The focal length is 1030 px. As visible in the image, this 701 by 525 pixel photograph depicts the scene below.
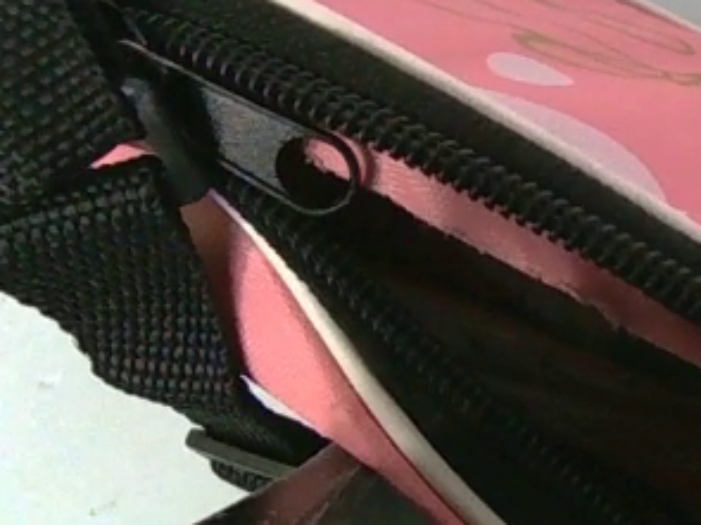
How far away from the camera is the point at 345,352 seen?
10.8 cm

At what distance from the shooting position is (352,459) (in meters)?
0.11

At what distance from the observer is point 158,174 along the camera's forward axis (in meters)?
0.11

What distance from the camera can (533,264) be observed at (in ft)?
0.35

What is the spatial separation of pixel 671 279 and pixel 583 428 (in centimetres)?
2.5

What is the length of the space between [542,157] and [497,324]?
0.078 ft

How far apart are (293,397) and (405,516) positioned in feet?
0.07

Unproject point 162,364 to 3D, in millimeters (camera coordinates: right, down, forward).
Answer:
(-19, 11, 117)

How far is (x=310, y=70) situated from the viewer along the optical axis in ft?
0.33

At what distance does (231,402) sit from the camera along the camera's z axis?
0.392ft

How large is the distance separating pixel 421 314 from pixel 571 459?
0.02 meters

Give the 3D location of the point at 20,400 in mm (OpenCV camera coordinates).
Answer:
(-84, 37, 300)

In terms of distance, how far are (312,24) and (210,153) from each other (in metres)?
0.02

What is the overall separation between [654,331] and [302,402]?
3.8 cm

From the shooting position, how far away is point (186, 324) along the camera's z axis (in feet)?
0.37

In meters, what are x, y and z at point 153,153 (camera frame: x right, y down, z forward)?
(-0.018, -0.010, 0.106)

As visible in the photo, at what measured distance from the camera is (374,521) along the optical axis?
0.359 feet

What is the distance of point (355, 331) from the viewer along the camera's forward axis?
0.11m
